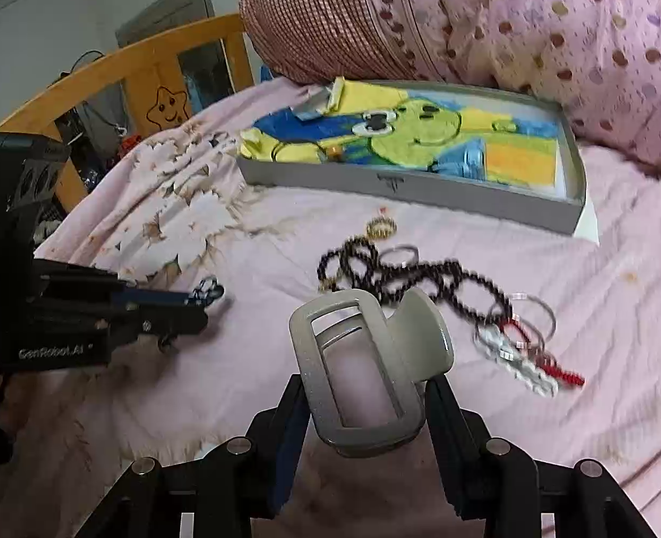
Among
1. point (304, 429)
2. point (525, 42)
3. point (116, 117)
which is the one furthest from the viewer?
point (116, 117)

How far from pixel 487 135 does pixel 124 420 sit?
1.473 feet

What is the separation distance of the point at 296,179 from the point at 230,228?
8.3cm

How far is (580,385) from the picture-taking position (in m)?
0.132

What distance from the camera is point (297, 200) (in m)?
0.309

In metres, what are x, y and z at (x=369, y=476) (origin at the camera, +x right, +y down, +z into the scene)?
(0.016, 0.096, 0.131)

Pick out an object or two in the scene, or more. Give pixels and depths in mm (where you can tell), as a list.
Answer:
- bed [657, 313]
- red-and-white trinket [539, 372]: 145 mm

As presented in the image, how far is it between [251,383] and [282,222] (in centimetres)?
15.2

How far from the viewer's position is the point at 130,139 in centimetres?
175.6

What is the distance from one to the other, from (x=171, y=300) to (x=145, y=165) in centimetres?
36.3

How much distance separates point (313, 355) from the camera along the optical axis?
0.370 ft

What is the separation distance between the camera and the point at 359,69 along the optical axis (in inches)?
19.65

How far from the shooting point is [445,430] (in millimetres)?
81

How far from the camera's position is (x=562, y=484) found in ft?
0.175

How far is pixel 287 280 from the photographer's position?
0.233 metres

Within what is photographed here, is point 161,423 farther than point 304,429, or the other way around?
point 161,423

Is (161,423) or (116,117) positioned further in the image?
(116,117)

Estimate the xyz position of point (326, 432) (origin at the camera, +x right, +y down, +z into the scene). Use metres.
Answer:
(-0.002, 0.050, 0.093)
